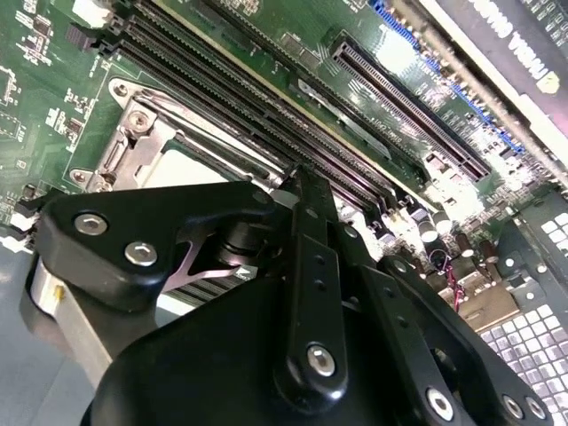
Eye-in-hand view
Q1. Find the distance between the surface at [194, 257] and the camera.
A1. 104 mm

Q2. The surface at [172, 236] — depth?
A2. 83 mm

Q3. the depth at the cpu located at [182, 169]?
A3. 162 mm

Q4. Guess how far the surface at [154, 213] is from the lens.
A4. 87 mm

Q5. How far would I have to move to get from the surface at [194, 257] to the cpu located at [182, 169] in a straight line?
A5. 69 mm

Q6. The surface at [45, 186] closer than 80 mm to the lens? (yes/no)
A6. no

